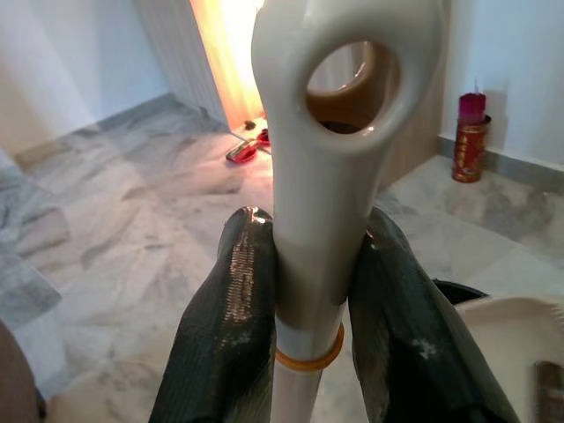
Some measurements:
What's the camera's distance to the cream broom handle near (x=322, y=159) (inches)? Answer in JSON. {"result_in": 2.3}
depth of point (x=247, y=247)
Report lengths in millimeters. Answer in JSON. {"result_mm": 76}
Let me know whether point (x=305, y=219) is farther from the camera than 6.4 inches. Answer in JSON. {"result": false}
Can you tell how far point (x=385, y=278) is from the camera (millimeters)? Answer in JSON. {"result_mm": 69}
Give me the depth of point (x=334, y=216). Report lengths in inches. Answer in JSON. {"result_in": 2.6}
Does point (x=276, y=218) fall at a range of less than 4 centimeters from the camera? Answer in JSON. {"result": false}
